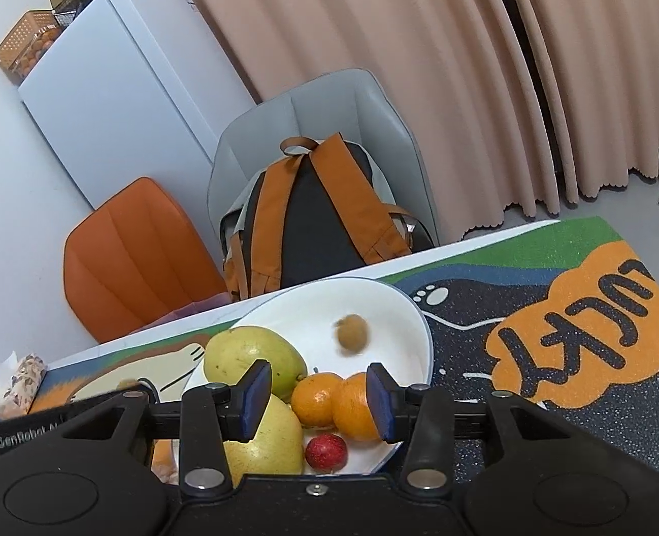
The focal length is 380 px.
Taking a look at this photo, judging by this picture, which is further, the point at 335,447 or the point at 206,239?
the point at 206,239

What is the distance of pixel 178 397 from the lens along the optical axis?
1.160 feet

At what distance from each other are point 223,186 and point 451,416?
76.9 cm

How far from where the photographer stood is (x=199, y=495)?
0.05m

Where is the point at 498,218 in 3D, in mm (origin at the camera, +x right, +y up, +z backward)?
(695, 203, -1438)

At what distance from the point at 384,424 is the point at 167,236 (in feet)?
3.26

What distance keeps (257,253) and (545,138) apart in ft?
3.84

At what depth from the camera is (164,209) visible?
94.4cm

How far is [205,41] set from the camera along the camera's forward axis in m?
1.06

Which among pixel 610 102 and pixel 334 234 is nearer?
pixel 334 234

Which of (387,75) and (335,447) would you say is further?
(387,75)

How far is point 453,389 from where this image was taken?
9.10 inches

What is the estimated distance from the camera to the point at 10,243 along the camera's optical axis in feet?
2.61

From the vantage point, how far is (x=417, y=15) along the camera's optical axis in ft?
3.43

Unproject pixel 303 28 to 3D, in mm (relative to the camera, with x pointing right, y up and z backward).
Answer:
(-84, 835, -1128)

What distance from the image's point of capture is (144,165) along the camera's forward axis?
3.221 ft

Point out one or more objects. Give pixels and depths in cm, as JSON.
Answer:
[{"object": "white plate", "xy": [407, 314], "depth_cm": 25.3}]

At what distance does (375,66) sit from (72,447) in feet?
4.43
